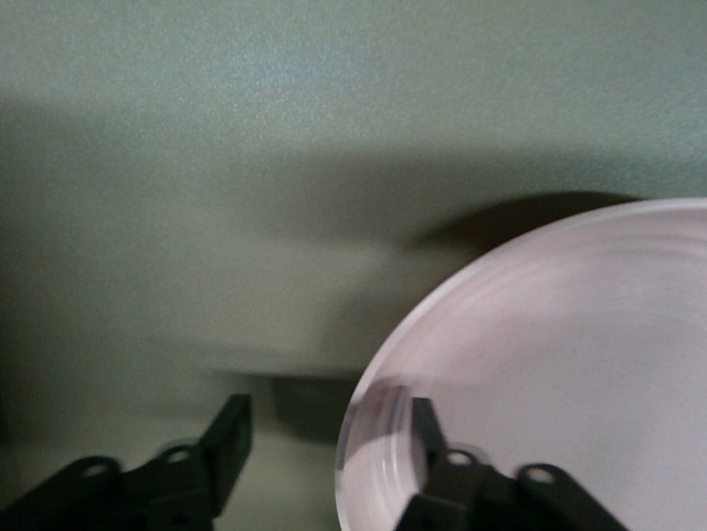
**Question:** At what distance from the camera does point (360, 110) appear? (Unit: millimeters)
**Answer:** 135 mm.

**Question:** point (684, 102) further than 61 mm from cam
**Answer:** Yes.

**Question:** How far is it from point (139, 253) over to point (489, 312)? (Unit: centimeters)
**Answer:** 12.6 cm.

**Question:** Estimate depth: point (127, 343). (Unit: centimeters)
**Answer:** 16.4 cm.

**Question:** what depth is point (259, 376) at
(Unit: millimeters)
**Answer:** 165 mm.

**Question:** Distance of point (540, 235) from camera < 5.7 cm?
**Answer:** No.

